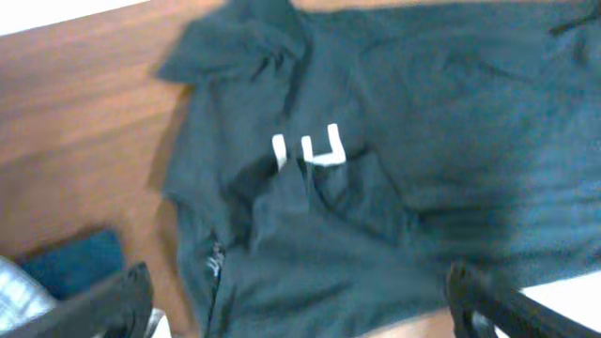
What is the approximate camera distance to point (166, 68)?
1.130 ft

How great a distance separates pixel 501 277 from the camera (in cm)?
34.8

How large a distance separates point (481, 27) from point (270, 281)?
1.385 ft

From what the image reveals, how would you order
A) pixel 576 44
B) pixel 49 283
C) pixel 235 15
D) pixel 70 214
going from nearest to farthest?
pixel 49 283, pixel 70 214, pixel 235 15, pixel 576 44

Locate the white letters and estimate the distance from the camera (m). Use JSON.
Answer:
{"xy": [310, 149], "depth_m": 0.352}

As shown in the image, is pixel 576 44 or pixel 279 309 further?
pixel 576 44

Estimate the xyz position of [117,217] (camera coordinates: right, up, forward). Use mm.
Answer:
(-196, -51, 323)

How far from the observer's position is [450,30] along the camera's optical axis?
401mm

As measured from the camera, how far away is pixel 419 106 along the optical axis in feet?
1.247

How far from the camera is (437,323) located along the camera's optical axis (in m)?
0.342

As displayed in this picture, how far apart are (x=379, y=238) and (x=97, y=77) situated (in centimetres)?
36.9

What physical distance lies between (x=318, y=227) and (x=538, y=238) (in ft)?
0.901

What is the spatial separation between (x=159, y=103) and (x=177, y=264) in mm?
182

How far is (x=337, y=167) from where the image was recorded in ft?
1.141

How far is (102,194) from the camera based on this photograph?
326 mm

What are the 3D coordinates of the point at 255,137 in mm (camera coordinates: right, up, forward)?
(-51, 36, 339)

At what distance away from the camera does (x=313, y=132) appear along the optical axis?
0.354 metres

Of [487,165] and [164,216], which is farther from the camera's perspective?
[487,165]
